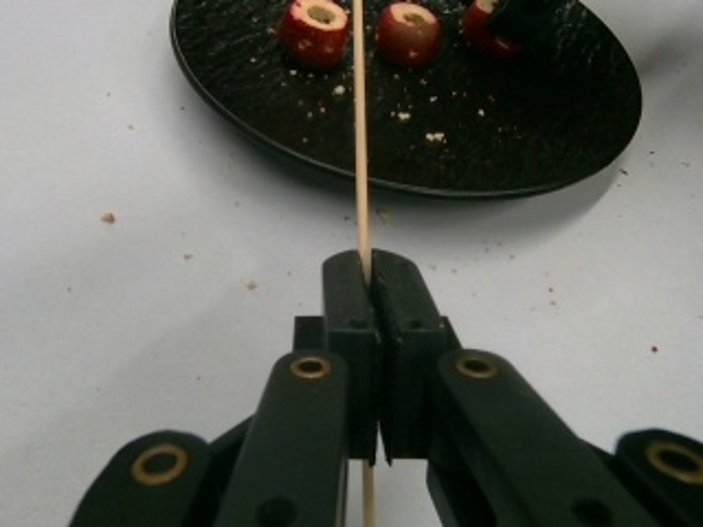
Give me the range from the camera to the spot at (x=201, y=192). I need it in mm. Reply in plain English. Estimated at 172 mm.
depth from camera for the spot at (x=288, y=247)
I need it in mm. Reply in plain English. 164 mm, roughly.
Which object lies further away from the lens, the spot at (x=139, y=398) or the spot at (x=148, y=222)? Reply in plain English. The spot at (x=148, y=222) is the more distant one.
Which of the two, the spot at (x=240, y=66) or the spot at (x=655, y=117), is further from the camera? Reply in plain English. I think the spot at (x=655, y=117).
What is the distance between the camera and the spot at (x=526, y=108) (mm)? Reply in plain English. I'd estimate 214 mm.
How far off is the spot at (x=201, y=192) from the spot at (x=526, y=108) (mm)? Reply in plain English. ~144 mm
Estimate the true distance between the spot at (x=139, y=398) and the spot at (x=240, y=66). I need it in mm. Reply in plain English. Best guess: 136 mm.
